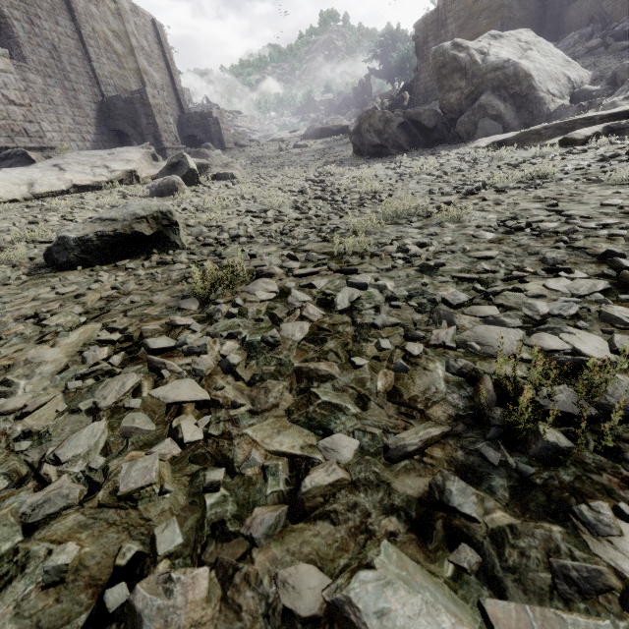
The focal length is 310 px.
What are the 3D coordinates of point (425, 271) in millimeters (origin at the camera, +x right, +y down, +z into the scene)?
(695, -269, 1978)

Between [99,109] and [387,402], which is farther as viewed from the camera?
[99,109]

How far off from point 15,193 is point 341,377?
891 cm

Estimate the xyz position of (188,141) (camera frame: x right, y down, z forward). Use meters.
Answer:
(-11.26, -15.46, 28.03)

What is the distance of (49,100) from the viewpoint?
51.3ft

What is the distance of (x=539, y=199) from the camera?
3.19 metres

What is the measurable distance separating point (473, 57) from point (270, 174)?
26.9 ft

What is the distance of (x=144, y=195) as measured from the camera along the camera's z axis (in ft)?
24.3

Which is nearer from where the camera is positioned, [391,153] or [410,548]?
[410,548]

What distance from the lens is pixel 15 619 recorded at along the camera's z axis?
63cm

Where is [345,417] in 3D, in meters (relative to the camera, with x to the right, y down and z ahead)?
(0.10, 0.33, 1.00)

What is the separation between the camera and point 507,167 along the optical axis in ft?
19.1

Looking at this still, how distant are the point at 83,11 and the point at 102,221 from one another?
2453 centimetres

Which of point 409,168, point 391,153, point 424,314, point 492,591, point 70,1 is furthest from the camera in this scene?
point 70,1

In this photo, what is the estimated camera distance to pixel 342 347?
135 cm

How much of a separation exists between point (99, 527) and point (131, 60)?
29980 millimetres

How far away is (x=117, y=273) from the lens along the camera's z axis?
2.56m

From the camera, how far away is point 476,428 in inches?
35.6

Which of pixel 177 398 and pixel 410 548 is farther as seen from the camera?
pixel 177 398

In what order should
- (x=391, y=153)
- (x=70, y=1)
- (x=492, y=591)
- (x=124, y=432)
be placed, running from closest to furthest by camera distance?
(x=492, y=591) < (x=124, y=432) < (x=391, y=153) < (x=70, y=1)

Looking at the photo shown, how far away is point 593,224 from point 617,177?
169 centimetres

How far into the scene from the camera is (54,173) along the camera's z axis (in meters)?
7.98

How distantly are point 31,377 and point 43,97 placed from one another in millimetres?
21332
